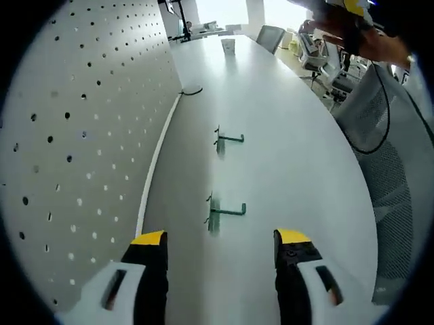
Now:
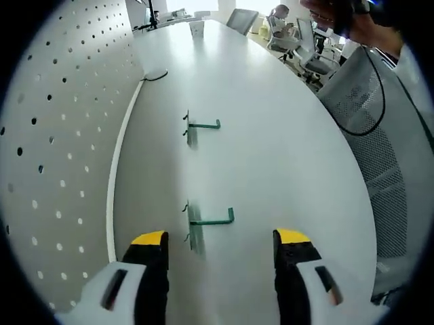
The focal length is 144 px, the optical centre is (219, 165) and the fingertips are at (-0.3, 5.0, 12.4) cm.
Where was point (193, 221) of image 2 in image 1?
[213, 209]
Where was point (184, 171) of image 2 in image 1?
[211, 172]
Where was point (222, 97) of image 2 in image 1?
[249, 115]
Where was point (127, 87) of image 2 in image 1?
[163, 98]
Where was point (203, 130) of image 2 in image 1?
[229, 142]
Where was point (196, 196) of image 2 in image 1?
[219, 190]
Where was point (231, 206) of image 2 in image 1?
[245, 202]
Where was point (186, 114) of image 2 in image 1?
[217, 127]
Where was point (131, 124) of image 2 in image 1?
[168, 135]
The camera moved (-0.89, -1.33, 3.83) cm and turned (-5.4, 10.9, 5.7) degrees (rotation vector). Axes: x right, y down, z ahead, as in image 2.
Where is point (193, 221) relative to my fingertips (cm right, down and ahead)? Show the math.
Match in image 1: (213, 209)
Lens distortion: small
Corrected for the turn = (213, 209) rotated by (5.4, -10.9, -5.7) degrees = (189, 197)
Disparity in y = 197 - 221 = -24 px
Pixels from centre = 197 - 165 = 32 px
Depth = (focal length × move down - pixels from centre × move ahead) / disparity = (144 × (-1.33) - 32 × 3.83) / (-24) = (-191.52 - 122.56) / (-24) = -314.08 / (-24) = 13.1 cm
Right of the camera ≈ -2.5 cm
Down from the camera ≈ 5.5 cm
Offset = (right, down, depth) - fingertips = (-2.5, 5.5, 13.1) - (-0.3, 5.0, 12.4) = (-2.2, 0.5, 0.7) cm
Between the fingers? maybe
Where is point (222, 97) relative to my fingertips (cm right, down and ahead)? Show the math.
Match in image 1: (249, 115)
Lens distortion: small
Corrected for the turn = (249, 115) rotated by (5.4, -10.9, -5.7) degrees = (216, 99)
Disparity in x = 216 - 222 = -6 px, too small to triangulate
Estimated depth ≈ 20.3 cm
Right of the camera ≈ 0.5 cm
Down from the camera ≈ -10.4 cm
Offset = (right, down, depth) - fingertips = (0.5, -10.4, 20.3) - (-0.3, 5.0, 12.4) = (0.8, -15.4, 7.9) cm
Between the fingers? no
